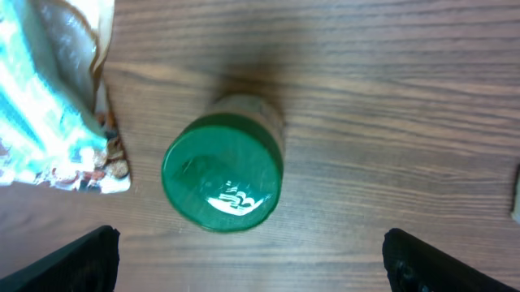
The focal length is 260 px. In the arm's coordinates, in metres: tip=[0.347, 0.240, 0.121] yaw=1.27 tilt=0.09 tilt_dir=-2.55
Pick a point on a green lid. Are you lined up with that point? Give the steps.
Green lid: pixel (223, 172)
Going straight down, the gripper lands at: (263, 181)
Error right in the picture ~ -0.021 m
Error up in the picture ~ 0.004 m
Picture right, in the arm's axes = (cos(yaw), sin(yaw)) = (cos(1.27), sin(1.27)) = (0.296, 0.955)
Picture up, in the arm's axes = (-sin(yaw), cos(yaw)) = (-0.955, 0.296)
Move = error right * picture right + error up * picture up = -0.021 * (0.296, 0.955) + 0.004 * (-0.955, 0.296) = (-0.010, -0.019) m
New position = tip + move = (0.347, 0.240) + (-0.010, -0.019) = (0.337, 0.221) m
Distance to move = sqrt((-0.010)**2 + (-0.019)**2) = 0.021 m
Lined up (within 0.02 m)? 0.021 >= 0.02, so no
